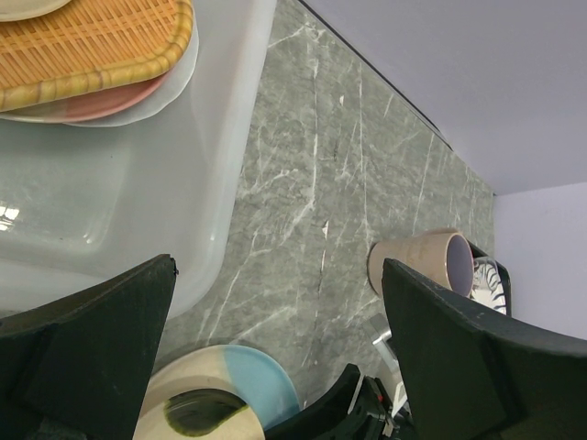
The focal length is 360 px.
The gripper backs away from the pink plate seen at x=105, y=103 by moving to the right.
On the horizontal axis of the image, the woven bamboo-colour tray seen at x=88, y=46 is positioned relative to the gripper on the left.
